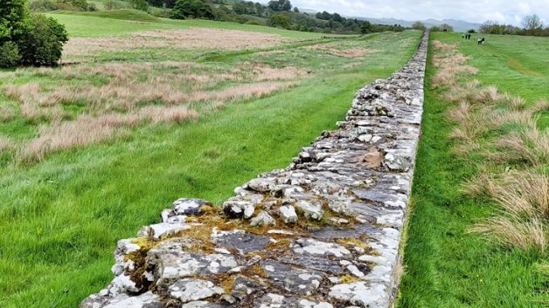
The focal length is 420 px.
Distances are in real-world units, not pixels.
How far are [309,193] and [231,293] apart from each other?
226 cm

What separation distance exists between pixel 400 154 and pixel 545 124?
695 centimetres

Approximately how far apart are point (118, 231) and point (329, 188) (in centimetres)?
262

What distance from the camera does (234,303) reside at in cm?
303

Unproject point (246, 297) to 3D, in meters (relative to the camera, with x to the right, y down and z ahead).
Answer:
(-0.21, 1.06, 3.11)

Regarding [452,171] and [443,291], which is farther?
[452,171]

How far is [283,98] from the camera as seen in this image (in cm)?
1733

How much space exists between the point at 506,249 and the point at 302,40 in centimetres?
6967

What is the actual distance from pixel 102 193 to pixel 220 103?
10328 mm

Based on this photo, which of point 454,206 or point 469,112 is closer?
point 454,206

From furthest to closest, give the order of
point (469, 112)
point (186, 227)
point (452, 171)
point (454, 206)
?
point (469, 112), point (452, 171), point (454, 206), point (186, 227)

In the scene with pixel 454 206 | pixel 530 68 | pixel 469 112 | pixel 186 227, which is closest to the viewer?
pixel 186 227

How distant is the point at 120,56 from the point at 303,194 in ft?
116

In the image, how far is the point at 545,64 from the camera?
3491 cm

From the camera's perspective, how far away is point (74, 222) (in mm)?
5151

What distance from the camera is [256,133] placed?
11.1 meters

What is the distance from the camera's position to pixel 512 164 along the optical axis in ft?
26.9

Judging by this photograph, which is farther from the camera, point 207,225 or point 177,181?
point 177,181

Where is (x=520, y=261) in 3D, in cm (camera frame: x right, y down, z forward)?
(274, 119, 461)

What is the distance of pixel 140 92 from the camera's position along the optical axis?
58.2 ft

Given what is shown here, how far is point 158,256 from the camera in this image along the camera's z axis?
11.9ft

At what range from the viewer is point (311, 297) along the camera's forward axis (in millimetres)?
3182

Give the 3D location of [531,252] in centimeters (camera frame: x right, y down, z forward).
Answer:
(291, 112, 468)
